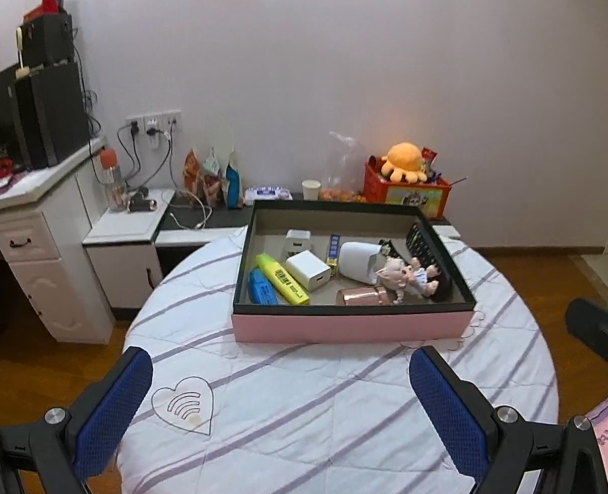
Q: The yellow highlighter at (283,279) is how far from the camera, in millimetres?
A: 405 mm
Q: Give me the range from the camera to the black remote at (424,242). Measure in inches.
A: 17.9 in
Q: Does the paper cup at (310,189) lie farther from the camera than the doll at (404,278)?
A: yep
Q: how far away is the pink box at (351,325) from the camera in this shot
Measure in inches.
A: 13.0 in
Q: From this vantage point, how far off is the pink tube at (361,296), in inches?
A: 13.5 in
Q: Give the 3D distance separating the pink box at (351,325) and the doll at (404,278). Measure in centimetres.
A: 10.6 cm
